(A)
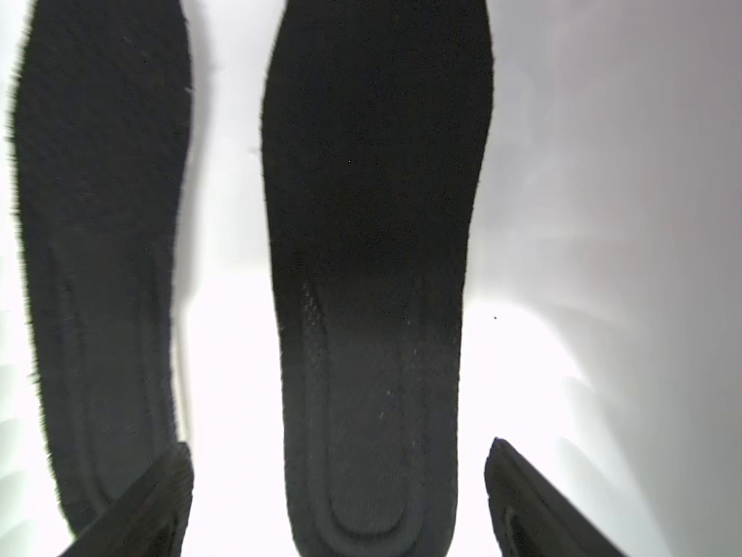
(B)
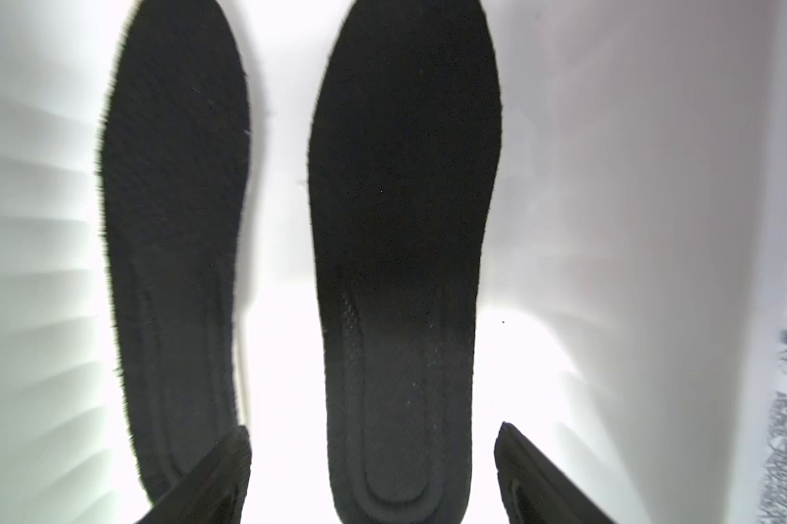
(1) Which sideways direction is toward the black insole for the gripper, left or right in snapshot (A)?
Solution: Left.
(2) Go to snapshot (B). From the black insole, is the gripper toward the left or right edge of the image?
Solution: Right.
